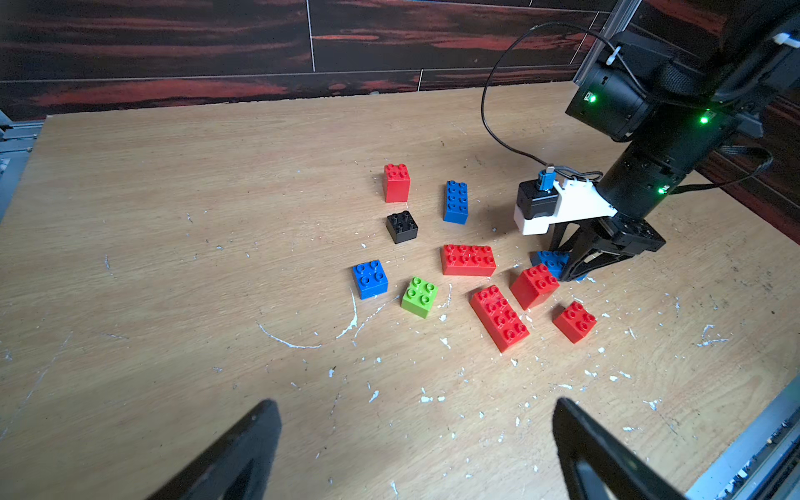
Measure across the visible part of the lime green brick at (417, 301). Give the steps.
Physical size ≈ 3.5 cm
Edges: (412, 312), (427, 282)
Size in the image = √((427 − 412)² + (312 − 282)²) = 34 px
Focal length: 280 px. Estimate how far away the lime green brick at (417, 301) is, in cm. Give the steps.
Depth = focal length × physical size ÷ size in the image = 280 × 3.5 ÷ 34 = 28.8 cm
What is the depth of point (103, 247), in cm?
30.6
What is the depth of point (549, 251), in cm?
37.2
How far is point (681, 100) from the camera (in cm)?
23.3
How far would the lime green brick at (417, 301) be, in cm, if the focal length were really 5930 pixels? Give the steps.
Depth = focal length × physical size ÷ size in the image = 5930 × 3.5 ÷ 34 = 610.4 cm
